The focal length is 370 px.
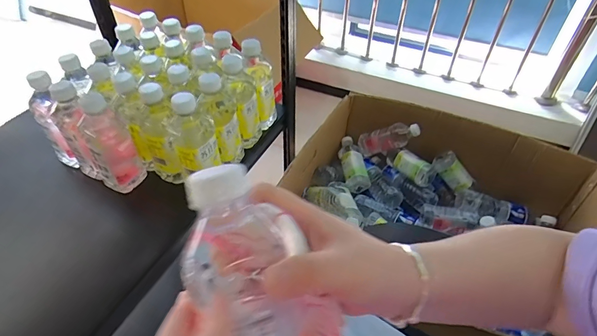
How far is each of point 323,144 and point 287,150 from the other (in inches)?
11.53

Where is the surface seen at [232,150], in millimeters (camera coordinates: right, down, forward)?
(-111, -29, 623)

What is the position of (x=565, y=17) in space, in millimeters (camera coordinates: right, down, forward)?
(982, -555, 1364)

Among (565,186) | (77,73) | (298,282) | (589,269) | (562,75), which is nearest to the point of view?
(298,282)

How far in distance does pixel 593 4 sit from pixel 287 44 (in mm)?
1217

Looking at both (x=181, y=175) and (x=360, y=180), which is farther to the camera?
(x=360, y=180)

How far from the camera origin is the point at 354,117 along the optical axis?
3.387 feet

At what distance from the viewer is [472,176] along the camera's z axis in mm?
1002

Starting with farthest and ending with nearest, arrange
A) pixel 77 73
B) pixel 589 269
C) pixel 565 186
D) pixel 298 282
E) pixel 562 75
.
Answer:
1. pixel 562 75
2. pixel 565 186
3. pixel 77 73
4. pixel 589 269
5. pixel 298 282

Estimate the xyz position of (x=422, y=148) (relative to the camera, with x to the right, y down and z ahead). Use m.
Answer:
(0.337, -0.053, 1.005)

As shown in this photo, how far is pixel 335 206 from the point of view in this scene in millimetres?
853

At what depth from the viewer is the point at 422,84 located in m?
1.555

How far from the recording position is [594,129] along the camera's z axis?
131.6 centimetres

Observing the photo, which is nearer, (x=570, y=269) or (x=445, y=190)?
(x=570, y=269)

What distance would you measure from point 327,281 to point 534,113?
1.560 metres

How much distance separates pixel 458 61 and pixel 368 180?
0.939m

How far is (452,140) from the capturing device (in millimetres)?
949

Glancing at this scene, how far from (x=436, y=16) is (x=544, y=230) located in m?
2.483

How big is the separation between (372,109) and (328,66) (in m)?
0.739

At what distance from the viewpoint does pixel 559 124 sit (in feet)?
4.503

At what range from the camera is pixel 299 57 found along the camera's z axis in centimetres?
169.8

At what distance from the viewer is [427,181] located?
0.966 metres

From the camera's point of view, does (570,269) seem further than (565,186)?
No
